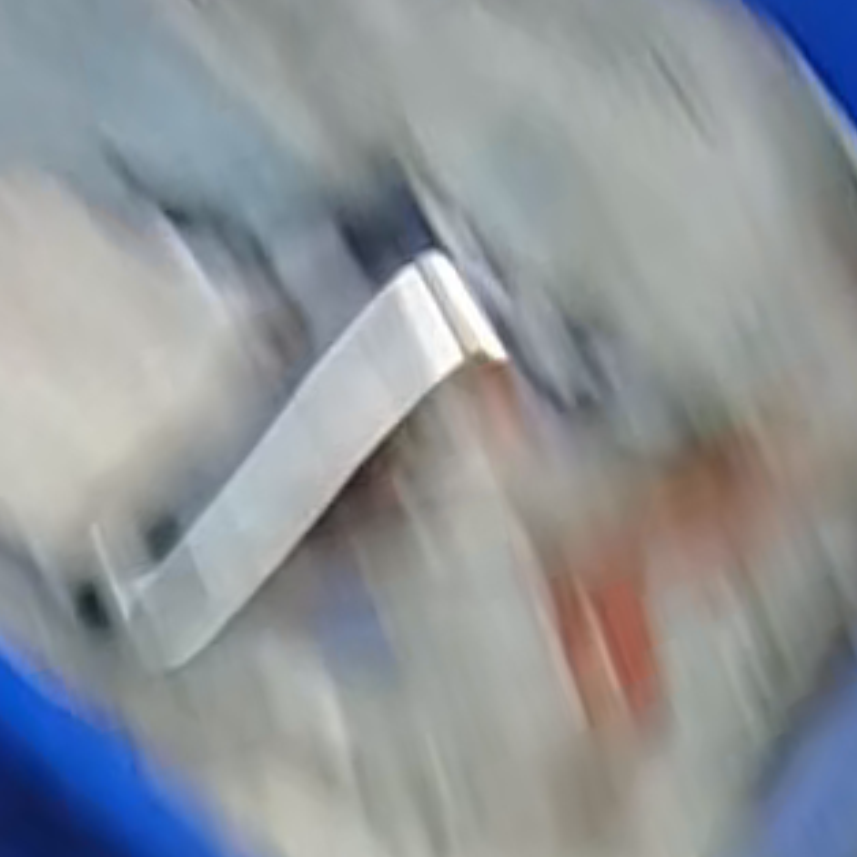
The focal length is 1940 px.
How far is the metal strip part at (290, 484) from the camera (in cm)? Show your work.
Opposite edges: (112, 636), (474, 292)
Physical span ~ 14.0 cm
Span in the image = sqrt((474 - 112)**2 + (636 - 292)**2) = 499 px
Depth = focal length * physical span / span in the image = 1940 * 14.0 / 499 = 54.4 cm
